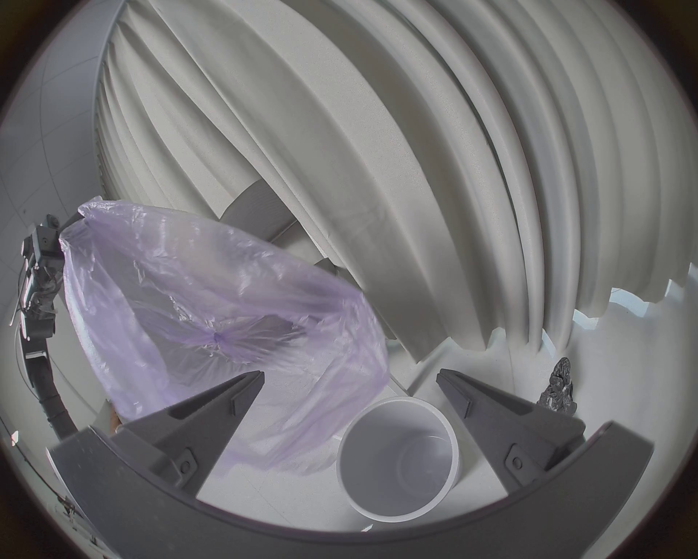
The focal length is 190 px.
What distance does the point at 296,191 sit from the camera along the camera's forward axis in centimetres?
35.1

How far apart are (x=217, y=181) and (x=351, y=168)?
1.829 feet

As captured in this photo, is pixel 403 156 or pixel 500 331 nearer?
pixel 403 156

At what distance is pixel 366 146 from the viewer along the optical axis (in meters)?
0.313

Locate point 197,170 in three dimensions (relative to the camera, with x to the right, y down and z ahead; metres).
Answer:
(-0.586, -0.423, 0.543)

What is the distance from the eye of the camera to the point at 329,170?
13.76 inches

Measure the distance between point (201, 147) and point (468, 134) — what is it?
824 millimetres

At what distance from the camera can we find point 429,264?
1.384 feet

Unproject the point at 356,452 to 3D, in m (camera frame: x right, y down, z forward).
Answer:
(0.016, 0.367, 0.313)

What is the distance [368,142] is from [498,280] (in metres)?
0.385

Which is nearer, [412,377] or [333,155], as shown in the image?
[333,155]

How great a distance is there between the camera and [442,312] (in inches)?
20.37

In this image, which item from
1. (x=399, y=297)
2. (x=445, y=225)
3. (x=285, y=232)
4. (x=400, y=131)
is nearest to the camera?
(x=400, y=131)

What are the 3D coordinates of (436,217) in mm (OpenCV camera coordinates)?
(156, -111, 309)

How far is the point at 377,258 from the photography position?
443 millimetres

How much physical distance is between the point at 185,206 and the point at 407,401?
1.004 m

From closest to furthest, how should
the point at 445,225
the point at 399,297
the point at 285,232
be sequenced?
the point at 445,225 → the point at 399,297 → the point at 285,232

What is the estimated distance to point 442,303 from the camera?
1.585ft

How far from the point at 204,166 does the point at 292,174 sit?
1.697ft

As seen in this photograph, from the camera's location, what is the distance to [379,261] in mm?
446

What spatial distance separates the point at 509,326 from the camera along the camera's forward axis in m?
0.381

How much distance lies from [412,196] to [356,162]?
13.9cm
